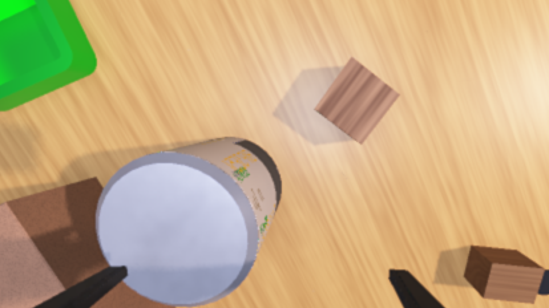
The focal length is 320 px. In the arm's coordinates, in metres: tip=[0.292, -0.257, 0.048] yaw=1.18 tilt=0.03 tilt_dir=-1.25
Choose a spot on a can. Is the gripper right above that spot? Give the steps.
Can: at (189, 219)
Where the gripper would land: (286, 194)
Offset right in the picture ≈ -0.032 m
Offset up in the picture ≈ 0.015 m (measured in the arm's xy plane; from this camera angle, the point appears below the landing spot)
Picture right, in the arm's axes = (cos(yaw), sin(yaw)) = (cos(1.18), sin(1.18)) = (0.381, 0.925)
Picture up, in the arm's axes = (-sin(yaw), cos(yaw)) = (-0.925, 0.381)
Move = offset right × picture right + offset up × picture up = -0.032 × (0.381, 0.925) + 0.015 × (-0.925, 0.381) = (-0.026, -0.024) m
New position = tip + move = (0.292, -0.257) + (-0.026, -0.024) = (0.266, -0.281) m
Length of the move = √((-0.026)² + (-0.024)²) = 0.035 m
Lined up (within 0.02 m)? 0.035 ≥ 0.02, so no
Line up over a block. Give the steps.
Block: at (357, 101)
Where the gripper would land: (286, 194)
Offset right in the picture ≈ 0.046 m
Offset up in the picture ≈ 0.068 m
Picture right, in the arm's axes = (cos(yaw), sin(yaw)) = (cos(1.18), sin(1.18)) = (0.381, 0.925)
Picture up, in the arm's axes = (-sin(yaw), cos(yaw)) = (-0.925, 0.381)
Move = offset right × picture right + offset up × picture up = 0.046 × (0.381, 0.925) + 0.068 × (-0.925, 0.381) = (-0.045, 0.068) m
New position = tip + move = (0.292, -0.257) + (-0.045, 0.068) = (0.247, -0.189) m
Length of the move = √((-0.045)² + 0.068²) = 0.082 m
Lined up before the move (within 0.02 m)? 0.082 ≥ 0.02, so no
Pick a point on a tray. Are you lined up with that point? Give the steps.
Tray: at (7, 44)
Where the gripper would land: (286, 194)
Offset right in the picture ≈ -0.196 m
Offset up in the picture ≈ 0.105 m
Picture right, in the arm's axes = (cos(yaw), sin(yaw)) = (cos(1.18), sin(1.18)) = (0.381, 0.925)
Picture up, in the arm's axes = (-sin(yaw), cos(yaw)) = (-0.925, 0.381)
Move = offset right × picture right + offset up × picture up = -0.196 × (0.381, 0.925) + 0.105 × (-0.925, 0.381) = (-0.172, -0.141) m
New position = tip + move = (0.292, -0.257) + (-0.172, -0.141) = (0.120, -0.398) m
Length of the move = √((-0.172)² + (-0.141)²) = 0.222 m
Lined up (within 0.02 m)? 0.222 ≥ 0.02, so no
